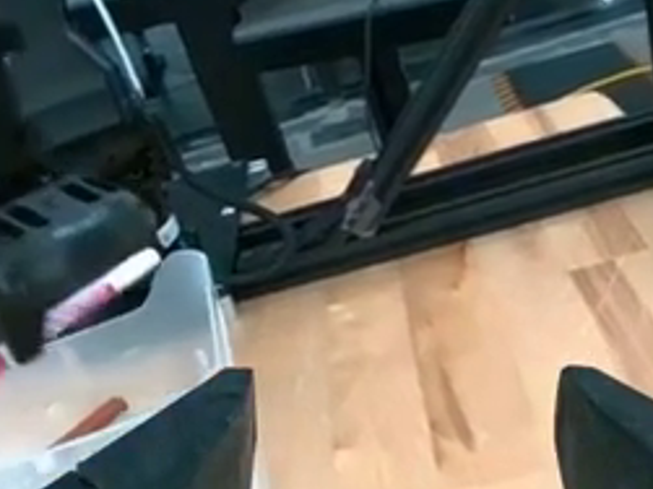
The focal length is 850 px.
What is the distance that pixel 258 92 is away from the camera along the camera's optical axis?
0.954m

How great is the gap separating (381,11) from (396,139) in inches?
14.91

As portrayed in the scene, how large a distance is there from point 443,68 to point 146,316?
211 mm

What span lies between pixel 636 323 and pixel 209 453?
1.209ft

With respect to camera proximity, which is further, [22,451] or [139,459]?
[22,451]

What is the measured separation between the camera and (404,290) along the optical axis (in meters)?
0.491

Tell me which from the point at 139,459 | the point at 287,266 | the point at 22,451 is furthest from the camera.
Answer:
the point at 287,266

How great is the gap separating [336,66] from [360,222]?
466 mm

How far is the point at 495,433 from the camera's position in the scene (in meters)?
0.373

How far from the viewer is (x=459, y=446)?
0.374 metres

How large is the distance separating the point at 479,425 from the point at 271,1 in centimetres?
67.8

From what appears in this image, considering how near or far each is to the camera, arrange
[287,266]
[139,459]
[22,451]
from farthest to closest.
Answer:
[287,266] → [22,451] → [139,459]

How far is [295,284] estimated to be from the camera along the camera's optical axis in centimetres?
53.0

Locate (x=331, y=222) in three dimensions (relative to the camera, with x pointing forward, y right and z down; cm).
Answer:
(53.5, 0.4, -1.4)

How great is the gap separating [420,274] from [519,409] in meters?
0.136

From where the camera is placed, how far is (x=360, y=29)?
0.848 meters

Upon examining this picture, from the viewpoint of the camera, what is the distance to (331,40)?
2.846 feet

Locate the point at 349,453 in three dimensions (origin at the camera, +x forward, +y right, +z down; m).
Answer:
(0.389, 0.011, 0.097)

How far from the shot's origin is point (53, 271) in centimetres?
27.8

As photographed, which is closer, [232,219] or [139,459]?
[139,459]

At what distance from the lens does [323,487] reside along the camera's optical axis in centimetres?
37.6

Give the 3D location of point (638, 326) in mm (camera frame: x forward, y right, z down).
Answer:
(406, 152, 40)
